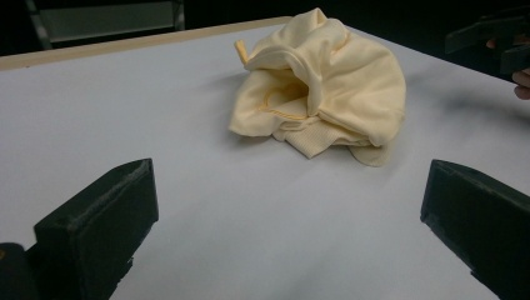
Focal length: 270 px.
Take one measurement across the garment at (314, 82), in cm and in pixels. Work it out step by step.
True size ≈ 14.9 cm
Endpoints: (249, 75), (405, 94)
Size in pixels = √((405 − 249)² + (94 − 75)²) = 157 px
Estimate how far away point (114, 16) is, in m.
1.51
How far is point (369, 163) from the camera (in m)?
0.25
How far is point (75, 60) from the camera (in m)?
0.34
